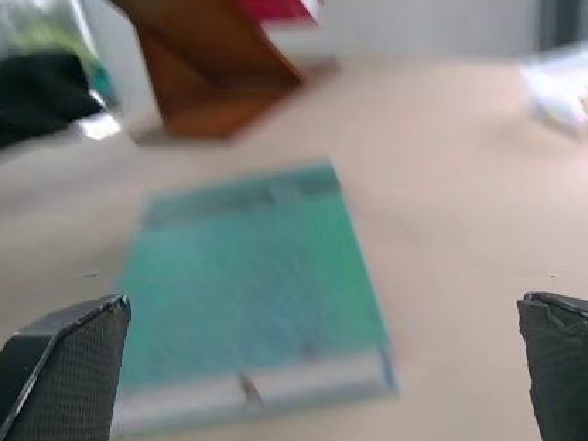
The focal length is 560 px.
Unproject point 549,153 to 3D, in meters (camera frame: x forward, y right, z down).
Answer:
(0.469, 0.210, -0.055)

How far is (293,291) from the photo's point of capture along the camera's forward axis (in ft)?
1.06

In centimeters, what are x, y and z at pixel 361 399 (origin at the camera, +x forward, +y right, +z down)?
(27.2, 3.3, 8.9)

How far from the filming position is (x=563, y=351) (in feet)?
0.28

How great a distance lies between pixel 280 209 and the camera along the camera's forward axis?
41.2 cm

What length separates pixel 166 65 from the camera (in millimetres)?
755

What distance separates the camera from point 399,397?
10.44 inches

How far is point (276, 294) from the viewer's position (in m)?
0.32

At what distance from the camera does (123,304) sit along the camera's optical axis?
0.10 m

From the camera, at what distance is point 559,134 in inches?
19.41

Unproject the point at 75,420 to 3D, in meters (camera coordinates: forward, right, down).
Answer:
(0.074, -0.030, 0.028)

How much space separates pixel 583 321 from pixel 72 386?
0.07 meters

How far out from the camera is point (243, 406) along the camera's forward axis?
274 millimetres
